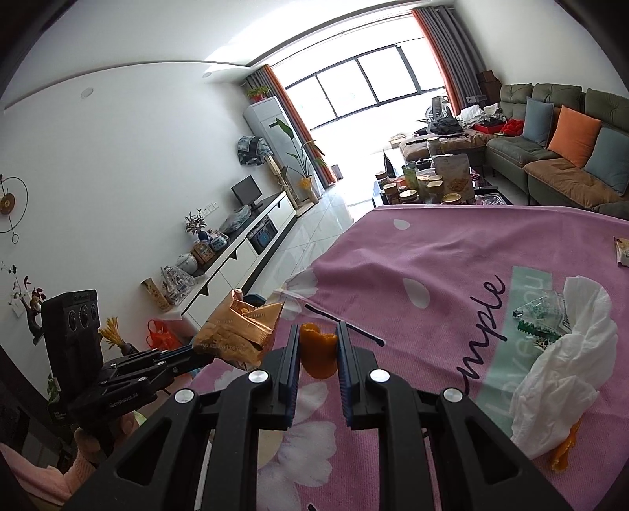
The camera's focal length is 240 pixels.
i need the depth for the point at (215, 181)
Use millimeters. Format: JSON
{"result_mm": 2194}
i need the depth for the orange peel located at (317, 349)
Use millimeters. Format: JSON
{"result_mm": 113}
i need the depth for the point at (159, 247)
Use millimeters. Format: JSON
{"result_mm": 1573}
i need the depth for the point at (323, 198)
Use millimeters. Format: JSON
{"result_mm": 3133}
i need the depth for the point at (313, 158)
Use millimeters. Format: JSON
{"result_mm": 3138}
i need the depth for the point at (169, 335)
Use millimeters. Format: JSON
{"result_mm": 1289}
